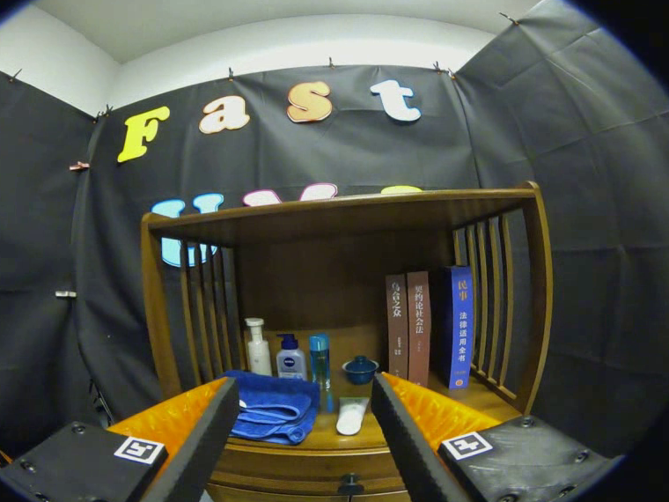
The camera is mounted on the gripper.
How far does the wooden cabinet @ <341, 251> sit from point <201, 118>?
94.4cm.
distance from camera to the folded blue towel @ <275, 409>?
35.3cm.
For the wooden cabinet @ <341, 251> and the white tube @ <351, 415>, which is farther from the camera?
The wooden cabinet.
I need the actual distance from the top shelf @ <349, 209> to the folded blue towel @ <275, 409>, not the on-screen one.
34.1cm.
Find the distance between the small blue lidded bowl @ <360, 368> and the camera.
55.0cm.
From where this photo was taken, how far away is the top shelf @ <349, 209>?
36.0cm.
